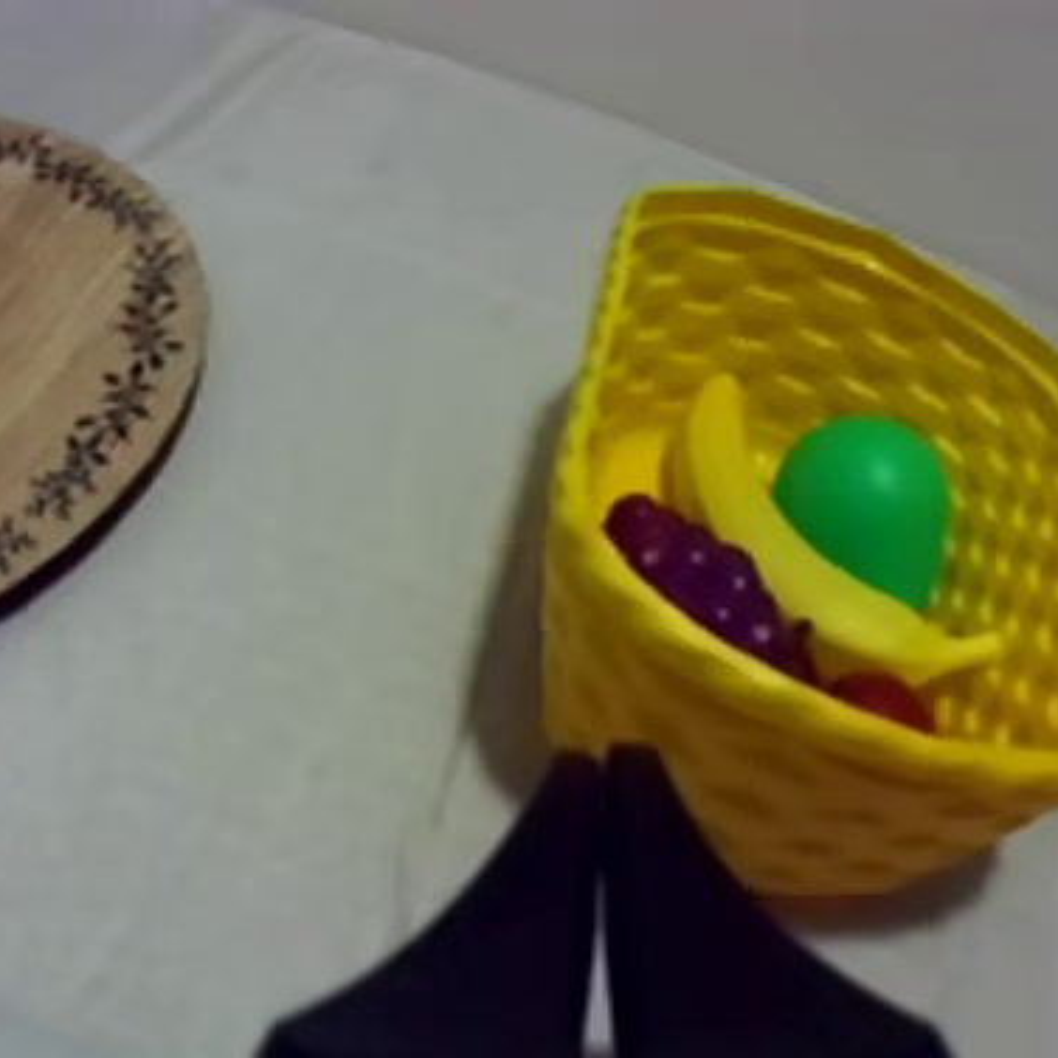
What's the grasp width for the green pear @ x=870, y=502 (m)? roughly 0.064 m
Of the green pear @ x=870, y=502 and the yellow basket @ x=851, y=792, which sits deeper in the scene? That would be the green pear.
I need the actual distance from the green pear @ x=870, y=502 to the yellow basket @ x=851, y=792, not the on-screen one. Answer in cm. Close to 14.7 cm.
